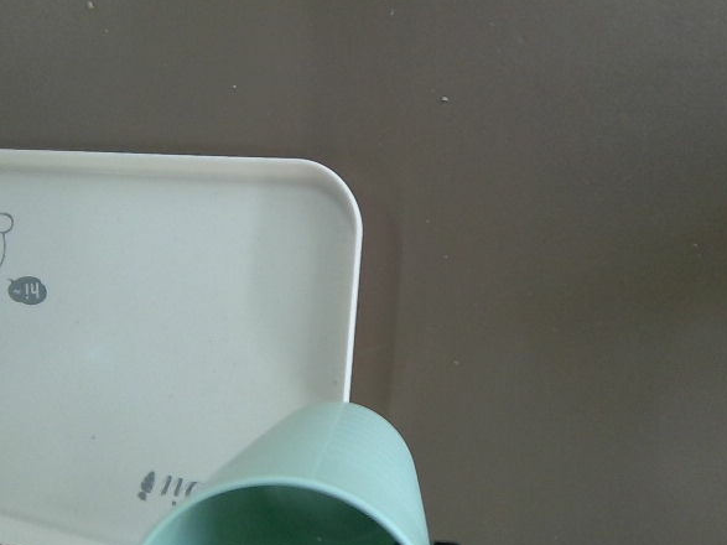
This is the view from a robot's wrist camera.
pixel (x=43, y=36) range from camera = 33.2cm
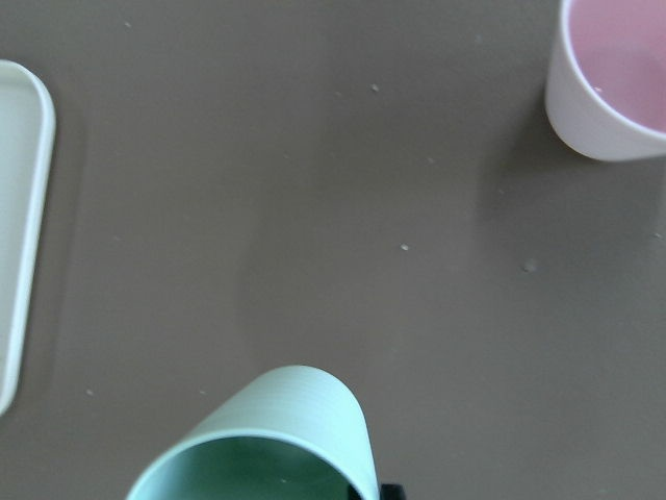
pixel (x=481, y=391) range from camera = 23.1cm
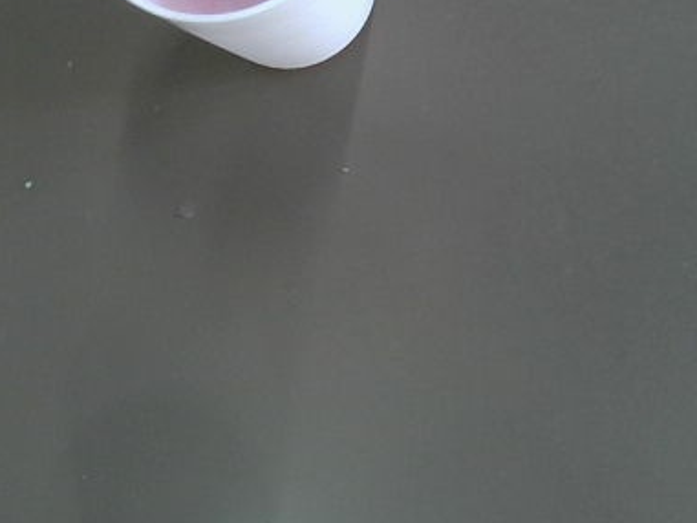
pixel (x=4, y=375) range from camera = 29.3cm
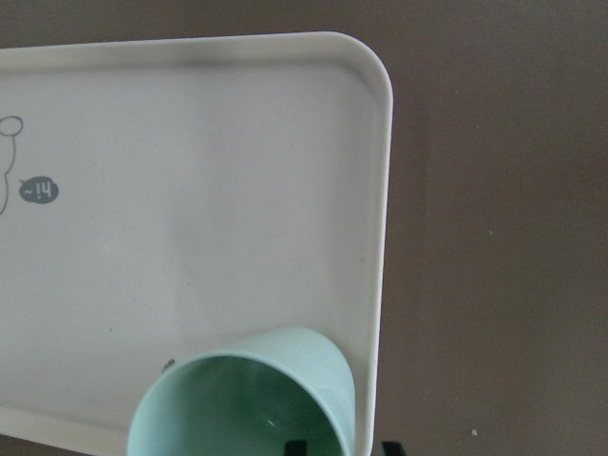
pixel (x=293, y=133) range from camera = 22.0cm
